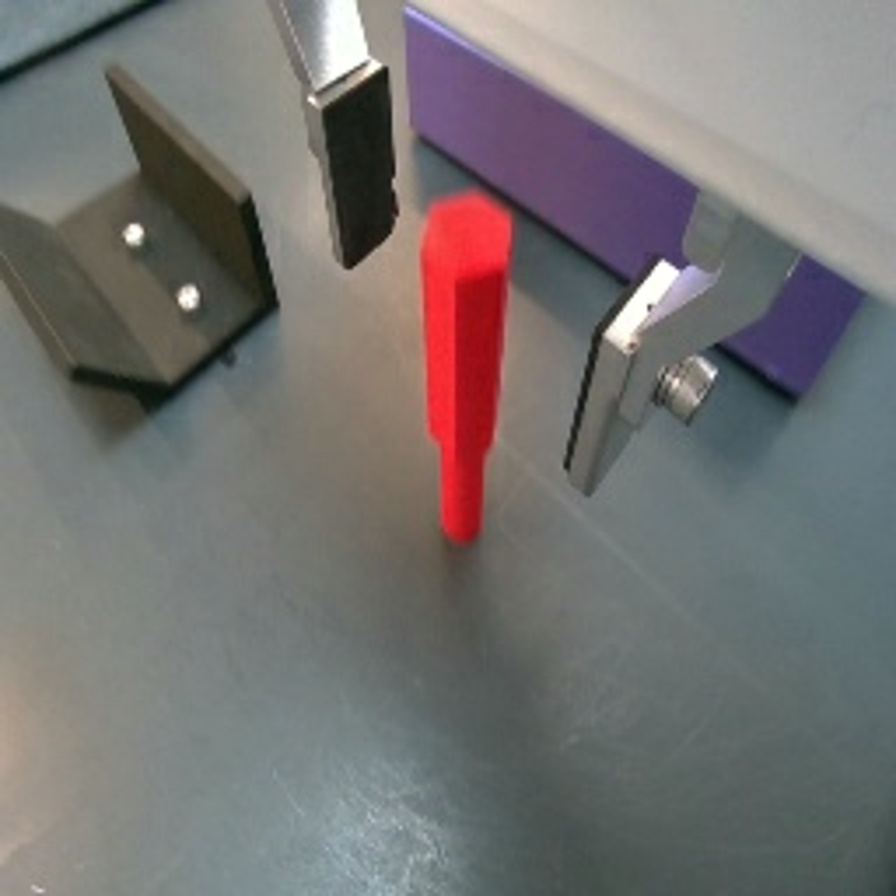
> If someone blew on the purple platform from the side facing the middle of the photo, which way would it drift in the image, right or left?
Right.
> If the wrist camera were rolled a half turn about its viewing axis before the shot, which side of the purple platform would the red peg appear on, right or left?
Right.
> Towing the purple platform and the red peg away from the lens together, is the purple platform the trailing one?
No.
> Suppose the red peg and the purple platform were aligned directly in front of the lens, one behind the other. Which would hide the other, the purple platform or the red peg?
The red peg.
